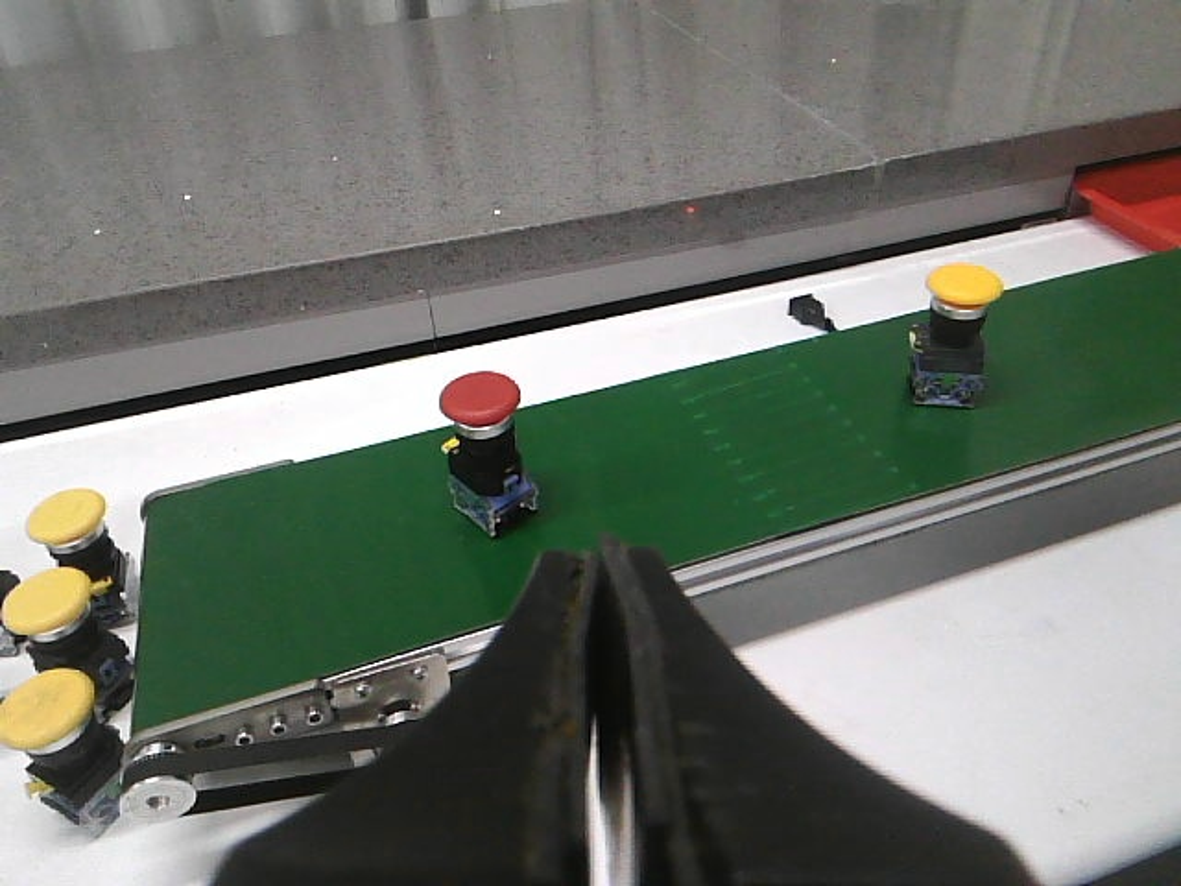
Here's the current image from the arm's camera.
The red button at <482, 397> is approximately 4 cm in width.
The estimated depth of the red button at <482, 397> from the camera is 42 cm.
